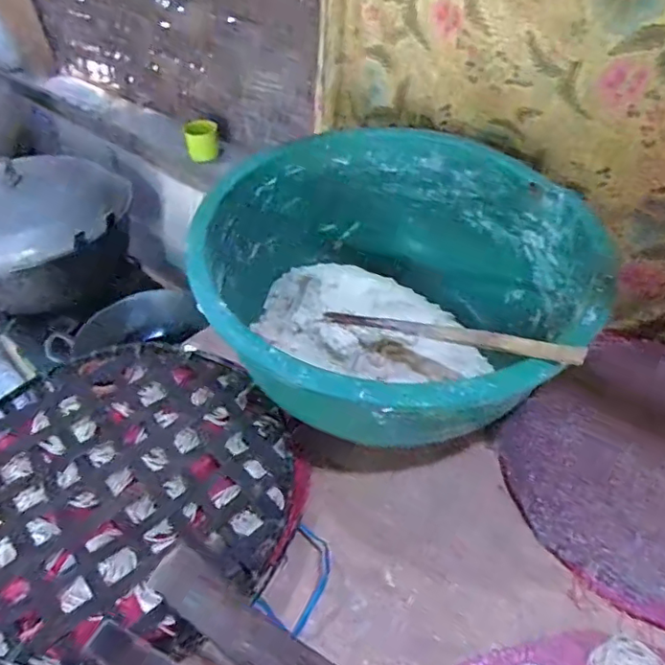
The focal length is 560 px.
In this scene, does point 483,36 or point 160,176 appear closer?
point 483,36

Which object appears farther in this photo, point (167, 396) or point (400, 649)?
point (167, 396)

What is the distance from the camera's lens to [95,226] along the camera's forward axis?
128.6cm

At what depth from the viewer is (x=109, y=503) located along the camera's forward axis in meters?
0.59

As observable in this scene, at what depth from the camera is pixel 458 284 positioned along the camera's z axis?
2.752ft

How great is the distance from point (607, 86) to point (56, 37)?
1.71 m

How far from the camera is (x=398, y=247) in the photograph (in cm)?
85.0

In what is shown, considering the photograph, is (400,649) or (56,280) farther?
(56,280)

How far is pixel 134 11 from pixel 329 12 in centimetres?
78.9

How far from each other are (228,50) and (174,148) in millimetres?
459

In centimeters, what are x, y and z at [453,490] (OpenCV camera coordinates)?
(13.4, 17.4, 62.0)

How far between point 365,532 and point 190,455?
212mm

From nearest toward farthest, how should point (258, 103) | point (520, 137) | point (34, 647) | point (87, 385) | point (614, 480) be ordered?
1. point (34, 647)
2. point (614, 480)
3. point (87, 385)
4. point (520, 137)
5. point (258, 103)

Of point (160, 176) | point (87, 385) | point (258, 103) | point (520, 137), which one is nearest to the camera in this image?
point (87, 385)

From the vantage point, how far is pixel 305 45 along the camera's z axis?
1.07 metres

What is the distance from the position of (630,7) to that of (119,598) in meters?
0.78

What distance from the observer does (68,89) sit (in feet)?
5.43

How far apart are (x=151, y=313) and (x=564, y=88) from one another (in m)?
0.95

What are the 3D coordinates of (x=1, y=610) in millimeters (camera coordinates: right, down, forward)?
(-300, 252, 509)

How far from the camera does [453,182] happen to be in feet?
2.58

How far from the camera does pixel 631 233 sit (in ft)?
2.34

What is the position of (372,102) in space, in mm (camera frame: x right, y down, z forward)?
(61, -356, 867)

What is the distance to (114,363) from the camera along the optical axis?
2.290 feet
